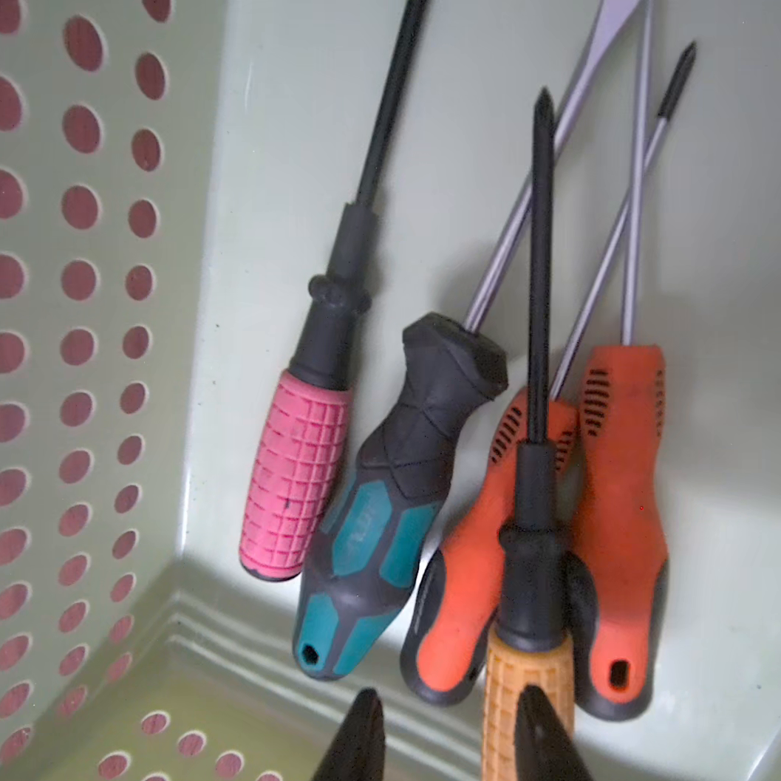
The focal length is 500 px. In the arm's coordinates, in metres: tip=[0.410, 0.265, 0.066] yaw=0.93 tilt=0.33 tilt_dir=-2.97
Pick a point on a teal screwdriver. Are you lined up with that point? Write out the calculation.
Teal screwdriver: at (362, 556)
Where the gripper would land: (480, 662)
Offset right in the picture ≈ -0.032 m
Offset up in the picture ≈ 0.016 m
Picture right, in the arm's axes = (cos(yaw), sin(yaw)) = (cos(0.93), sin(0.93)) = (0.598, 0.802)
Picture up, in the arm's axes = (-sin(yaw), cos(yaw)) = (-0.802, 0.598)
Move = offset right · picture right + offset up · picture up = -0.032 · (0.598, 0.802) + 0.016 · (-0.802, 0.598) = (-0.032, -0.016) m
New position = tip + move = (0.410, 0.265) + (-0.032, -0.016) = (0.378, 0.249) m
Length of the move = √((-0.032)² + (-0.016)²) = 0.036 m
Lined up (within 0.02 m)? 0.036 ≥ 0.02, so no
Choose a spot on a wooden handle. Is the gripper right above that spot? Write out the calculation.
Wooden handle: at (500, 759)
Where the gripper would land: (480, 662)
Offset right in the picture ≈ 0.006 m
Offset up in the picture ≈ -0.018 m
Picture right, in the arm's axes = (cos(yaw), sin(yaw)) = (cos(0.93), sin(0.93)) = (0.598, 0.802)
Picture up, in the arm's axes = (-sin(yaw), cos(yaw)) = (-0.802, 0.598)
Move = offset right · picture right + offset up · picture up = 0.006 · (0.598, 0.802) + (-0.018) · (-0.802, 0.598) = (0.018, -0.006) m
New position = tip + move = (0.410, 0.265) + (0.018, -0.006) = (0.428, 0.259) m
Length of the move = √(0.018² + (-0.006)²) = 0.019 m
Lined up (within 0.02 m)? 0.019 < 0.02, so yes
